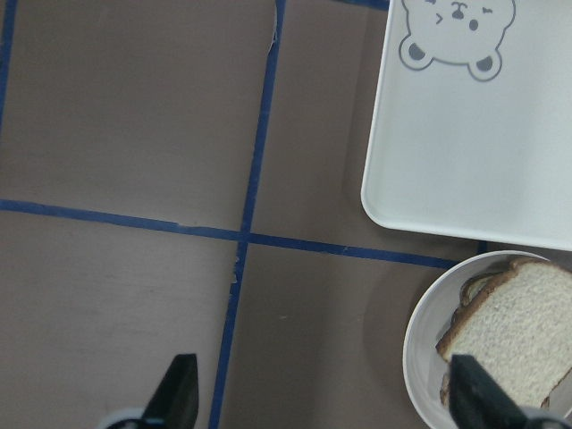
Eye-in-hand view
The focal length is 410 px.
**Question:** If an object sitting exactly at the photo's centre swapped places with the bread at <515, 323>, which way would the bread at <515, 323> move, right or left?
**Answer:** left

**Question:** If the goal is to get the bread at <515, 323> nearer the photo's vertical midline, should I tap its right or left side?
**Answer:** right

